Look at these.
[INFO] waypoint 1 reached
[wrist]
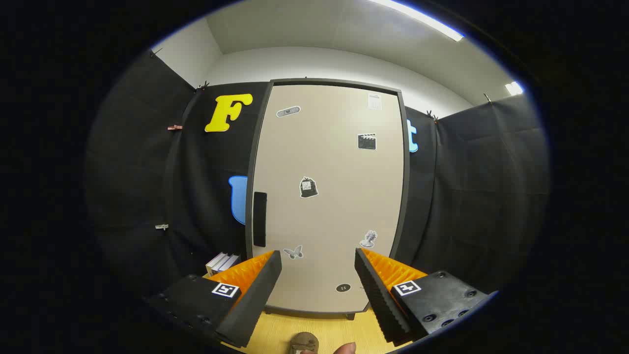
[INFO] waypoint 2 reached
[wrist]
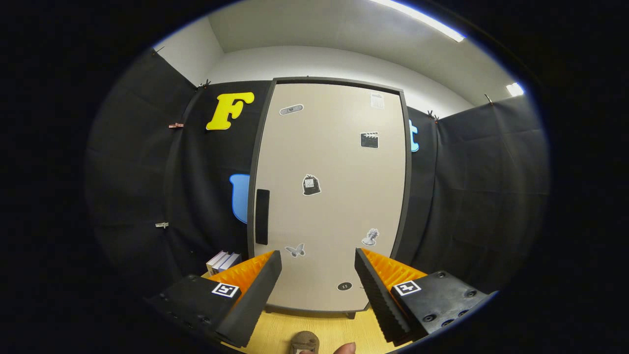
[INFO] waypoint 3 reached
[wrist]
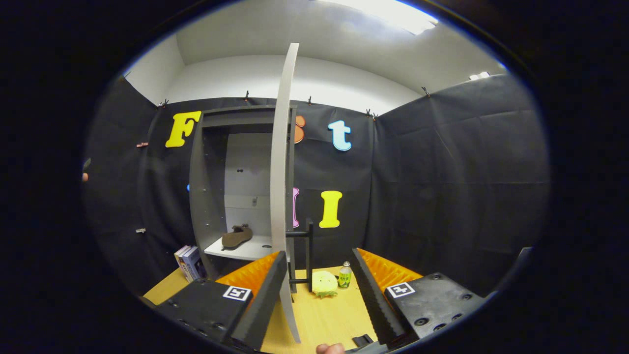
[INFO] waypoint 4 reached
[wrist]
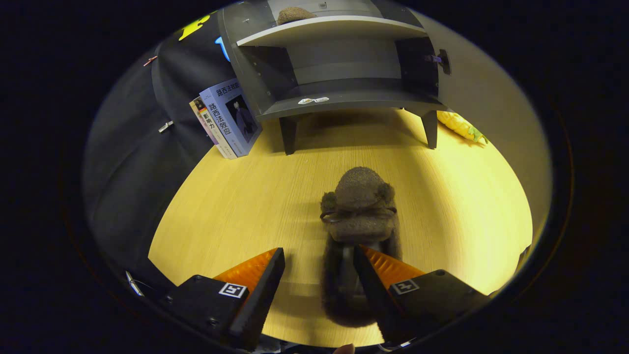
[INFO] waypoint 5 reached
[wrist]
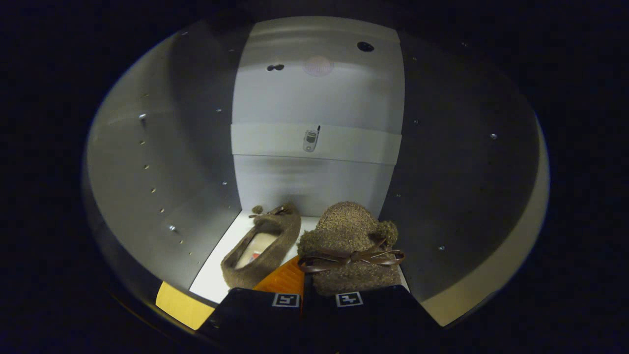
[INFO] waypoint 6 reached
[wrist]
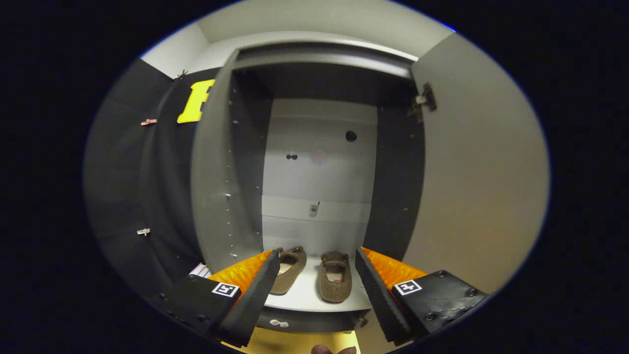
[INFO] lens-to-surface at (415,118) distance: 235 mm
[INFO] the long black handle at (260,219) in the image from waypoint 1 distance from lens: 361 mm
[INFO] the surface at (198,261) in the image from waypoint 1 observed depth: 772 mm
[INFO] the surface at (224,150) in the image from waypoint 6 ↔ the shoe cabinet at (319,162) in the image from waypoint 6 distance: 291 mm
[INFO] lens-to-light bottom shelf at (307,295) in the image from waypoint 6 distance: 300 mm
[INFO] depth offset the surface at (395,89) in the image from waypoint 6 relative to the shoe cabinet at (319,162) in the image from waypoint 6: -202 mm
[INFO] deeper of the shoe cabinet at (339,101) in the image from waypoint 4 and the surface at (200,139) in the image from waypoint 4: the surface at (200,139) in the image from waypoint 4
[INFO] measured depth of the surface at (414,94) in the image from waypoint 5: 206 mm
